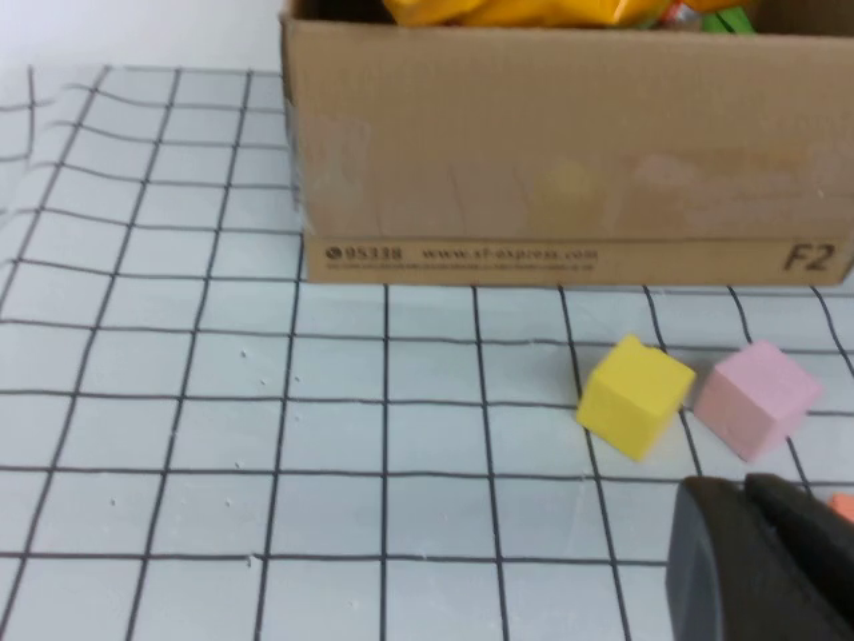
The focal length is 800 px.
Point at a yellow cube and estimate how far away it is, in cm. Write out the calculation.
Pixel: (635, 390)
Opposite edges: (606, 439), (659, 350)
Span in pixels = sqrt((659 - 606)**2 + (439 - 350)**2) = 104 px
True span ~ 5.0 cm
Distance = focal length * true span / span in pixels = 800 * 5.0 / 104 = 38.5 cm
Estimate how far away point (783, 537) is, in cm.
9.2
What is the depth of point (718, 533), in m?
0.093
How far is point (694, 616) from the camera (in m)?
0.102
